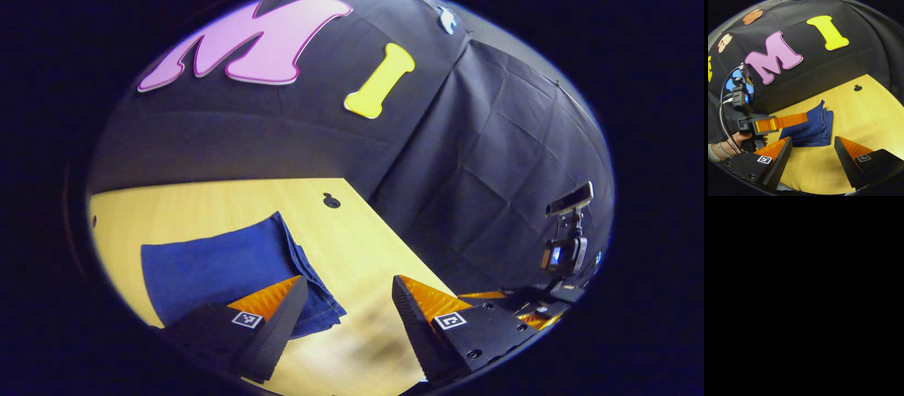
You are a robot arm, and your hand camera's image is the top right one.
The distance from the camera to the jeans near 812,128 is 15.0 inches.
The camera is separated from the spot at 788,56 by 19.9 inches.
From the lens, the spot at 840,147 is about 4.0 inches away.
